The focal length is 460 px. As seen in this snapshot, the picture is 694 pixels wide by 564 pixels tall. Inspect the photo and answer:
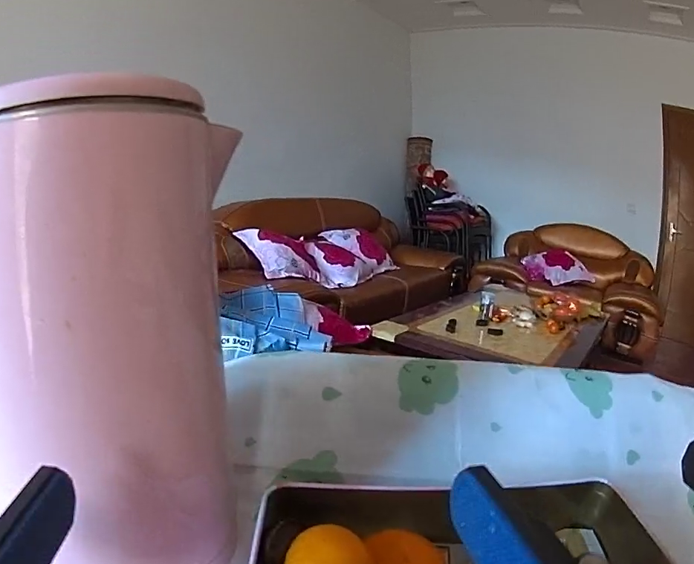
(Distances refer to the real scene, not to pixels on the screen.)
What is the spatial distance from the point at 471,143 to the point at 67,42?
3668 millimetres

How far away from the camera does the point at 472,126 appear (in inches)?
170.58

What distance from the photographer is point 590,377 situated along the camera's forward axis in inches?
12.50

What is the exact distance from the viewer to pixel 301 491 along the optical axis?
20.1 centimetres

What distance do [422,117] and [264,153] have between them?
225.1cm

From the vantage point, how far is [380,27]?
13.387ft

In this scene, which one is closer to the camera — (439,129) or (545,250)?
(545,250)

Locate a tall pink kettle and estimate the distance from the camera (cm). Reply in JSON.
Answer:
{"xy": [74, 336], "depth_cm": 13.2}

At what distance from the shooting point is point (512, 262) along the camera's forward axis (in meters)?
3.468

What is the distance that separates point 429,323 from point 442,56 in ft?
12.219

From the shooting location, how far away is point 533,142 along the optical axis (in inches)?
157.49

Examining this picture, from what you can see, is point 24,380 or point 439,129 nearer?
point 24,380

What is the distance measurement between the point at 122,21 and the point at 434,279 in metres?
2.569

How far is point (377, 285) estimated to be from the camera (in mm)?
2692

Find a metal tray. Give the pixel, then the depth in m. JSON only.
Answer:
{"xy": [423, 498], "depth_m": 0.210}

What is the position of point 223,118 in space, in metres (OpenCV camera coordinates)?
(-0.761, -1.084, 2.763)

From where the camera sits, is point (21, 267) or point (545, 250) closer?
point (21, 267)

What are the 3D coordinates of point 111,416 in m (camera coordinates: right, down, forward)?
(-0.085, 0.048, 0.143)

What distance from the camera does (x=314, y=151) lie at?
348.8cm
